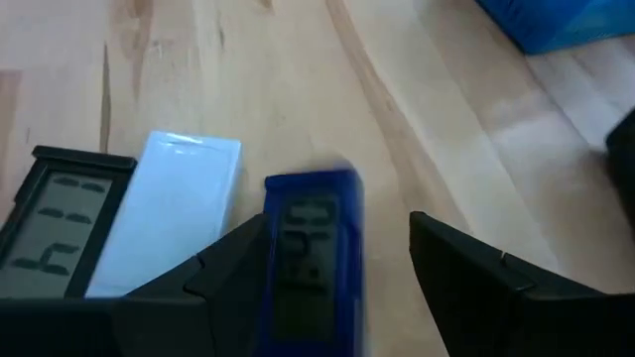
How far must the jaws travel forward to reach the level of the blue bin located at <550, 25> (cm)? 9.7
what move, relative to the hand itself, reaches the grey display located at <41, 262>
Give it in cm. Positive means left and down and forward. [9.9, 0.6, -0.9]
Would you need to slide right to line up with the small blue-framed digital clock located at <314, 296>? No.
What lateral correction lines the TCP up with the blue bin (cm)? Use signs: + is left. -11.6
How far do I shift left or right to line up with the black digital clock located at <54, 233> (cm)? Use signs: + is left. 9.7
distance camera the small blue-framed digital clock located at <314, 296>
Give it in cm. 9.9
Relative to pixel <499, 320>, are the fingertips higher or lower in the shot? Higher.
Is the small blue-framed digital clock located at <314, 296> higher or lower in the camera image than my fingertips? Lower.
